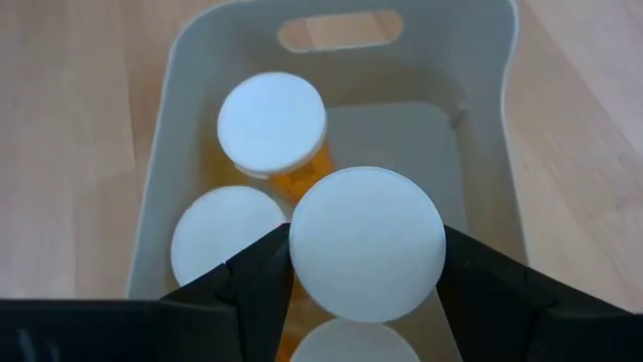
Prompt: What's the 3D distance the point at column 368, row 280 to the point at column 178, row 198?
[1] 1 cm
[2] 2 cm
[3] 8 cm
[4] 4 cm
Response: 3

Prompt: Range to the bottle @ column 367, row 244?
[1] 31 cm
[2] 17 cm
[3] 9 cm
[4] 57 cm
Response: 3

Prompt: Estimate the camera's range to the point at column 63, row 287.
[1] 18 cm
[2] 10 cm
Response: 1

Prompt: nearer the camera? the point at column 368, row 280 or the point at column 194, row 66
[1] the point at column 368, row 280
[2] the point at column 194, row 66
Response: 1

